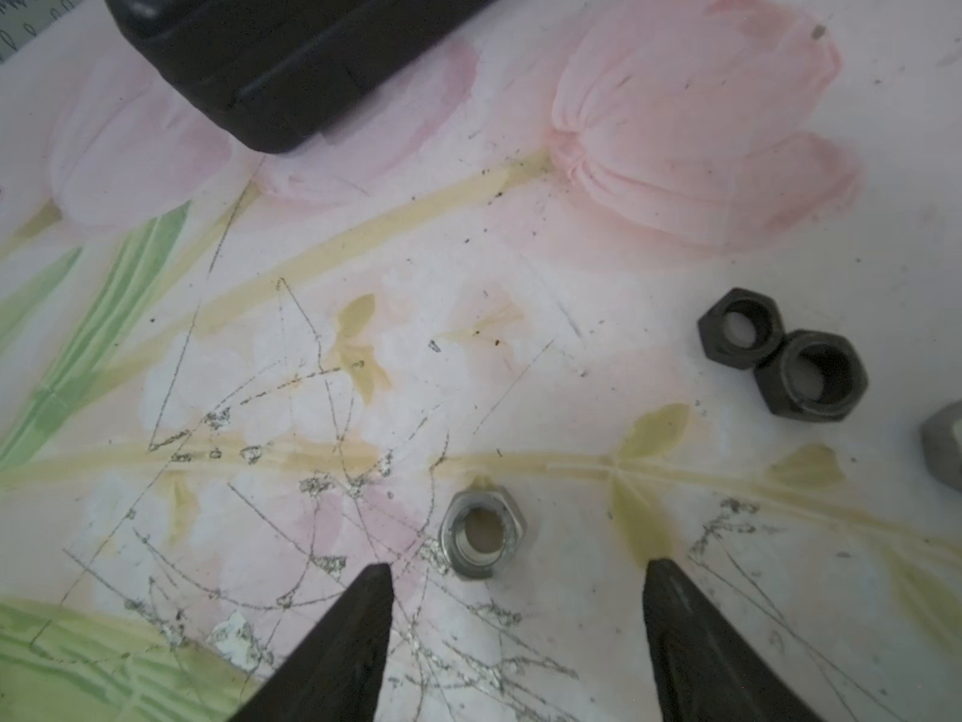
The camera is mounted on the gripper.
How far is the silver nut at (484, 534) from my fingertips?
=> Roughly 0.034 metres
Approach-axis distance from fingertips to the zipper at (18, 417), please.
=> I can't spot any zipper.
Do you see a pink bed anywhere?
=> Nope
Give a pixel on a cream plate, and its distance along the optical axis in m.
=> There isn't a cream plate in this view.
